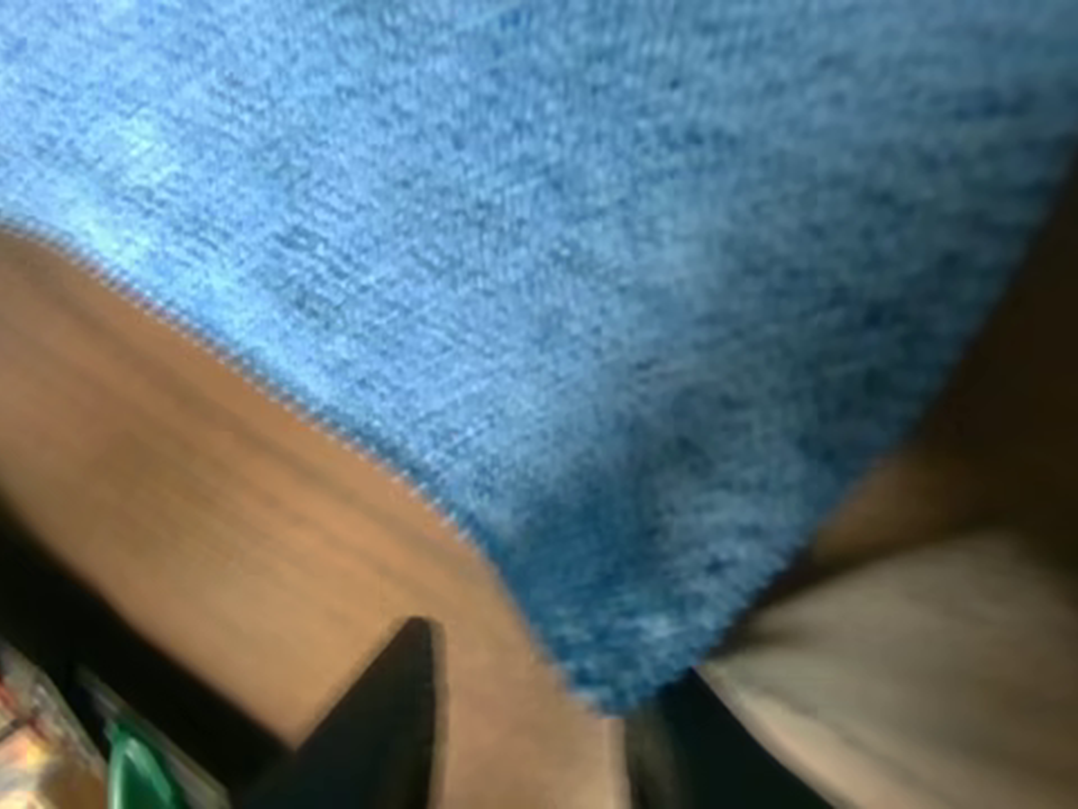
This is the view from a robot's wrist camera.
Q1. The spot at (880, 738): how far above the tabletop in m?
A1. Its height is 0.000 metres.

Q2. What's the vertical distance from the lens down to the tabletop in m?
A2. It's 0.058 metres up.

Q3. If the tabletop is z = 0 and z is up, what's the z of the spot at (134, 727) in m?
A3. It's 0.019 metres up.

